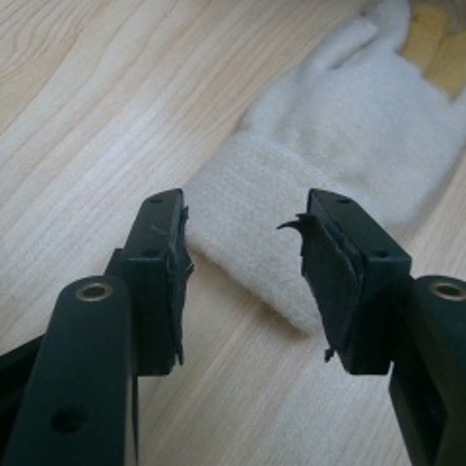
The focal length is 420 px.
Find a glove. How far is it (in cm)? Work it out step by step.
Pixel: (352, 131)
Edge pixels: (264, 93), (417, 218)
Size in pixels = √((417 - 264)² + (218 - 93)²) = 198 px
Actual size ≈ 8.9 cm
Distance = focal length × actual size / size in pixels = 420 × 8.9 / 198 = 18.9 cm
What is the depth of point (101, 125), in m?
0.187
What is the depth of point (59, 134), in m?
0.183
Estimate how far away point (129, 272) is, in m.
0.080
